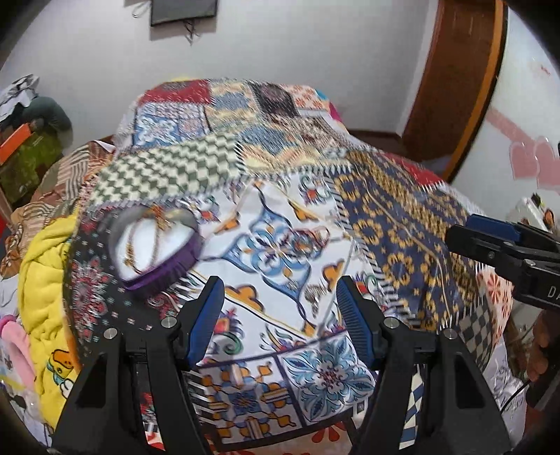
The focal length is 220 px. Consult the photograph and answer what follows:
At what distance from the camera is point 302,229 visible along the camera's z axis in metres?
0.246

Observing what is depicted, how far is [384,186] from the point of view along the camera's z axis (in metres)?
0.295

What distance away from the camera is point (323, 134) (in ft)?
2.008

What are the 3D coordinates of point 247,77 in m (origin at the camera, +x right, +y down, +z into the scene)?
(-0.226, -0.995, 1.184)

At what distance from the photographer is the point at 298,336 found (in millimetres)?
160

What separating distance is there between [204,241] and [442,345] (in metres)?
0.217

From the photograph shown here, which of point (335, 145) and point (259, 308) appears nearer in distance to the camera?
point (259, 308)

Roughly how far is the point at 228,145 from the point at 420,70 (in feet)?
7.411

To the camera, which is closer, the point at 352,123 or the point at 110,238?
the point at 110,238

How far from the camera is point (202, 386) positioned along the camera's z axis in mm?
116

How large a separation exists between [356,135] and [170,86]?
1.771 meters

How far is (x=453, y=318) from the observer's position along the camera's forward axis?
155mm

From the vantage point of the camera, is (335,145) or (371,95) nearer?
(335,145)

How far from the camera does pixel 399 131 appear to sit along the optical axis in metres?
1.943

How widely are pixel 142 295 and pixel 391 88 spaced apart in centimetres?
226.8

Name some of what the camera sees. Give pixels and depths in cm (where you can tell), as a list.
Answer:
- patchwork quilt (402, 217): 25.2 cm
- purple heart-shaped box (154, 245): 17.9 cm
- wooden door (455, 88)
- thin bangle (309, 240)
- yellow blanket (45, 280)

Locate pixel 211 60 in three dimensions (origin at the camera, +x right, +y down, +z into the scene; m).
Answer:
(-0.436, -1.036, 1.004)

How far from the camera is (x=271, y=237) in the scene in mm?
234
